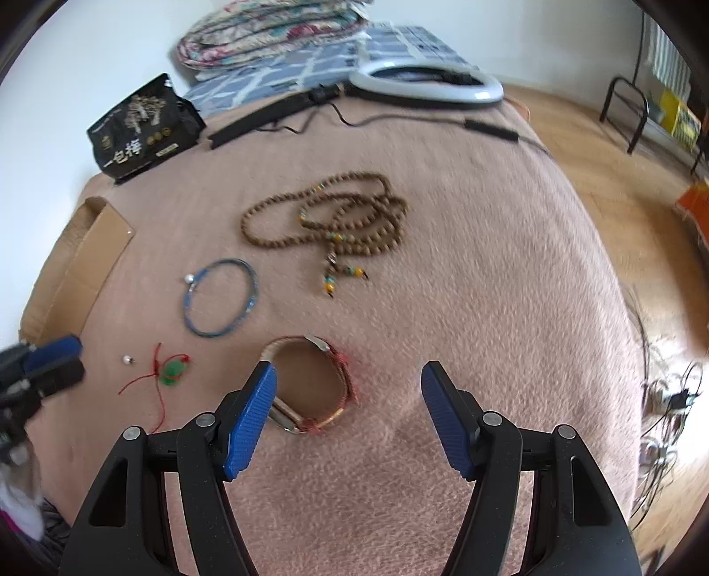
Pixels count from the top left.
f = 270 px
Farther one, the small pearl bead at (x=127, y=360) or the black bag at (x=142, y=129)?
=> The black bag
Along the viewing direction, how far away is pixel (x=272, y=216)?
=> 232 millimeters
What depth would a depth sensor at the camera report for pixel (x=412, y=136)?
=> 262 millimeters
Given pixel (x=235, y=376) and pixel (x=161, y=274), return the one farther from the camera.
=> Pixel (x=161, y=274)
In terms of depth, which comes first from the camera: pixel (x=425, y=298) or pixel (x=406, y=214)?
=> Pixel (x=425, y=298)
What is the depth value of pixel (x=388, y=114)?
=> 294 millimeters
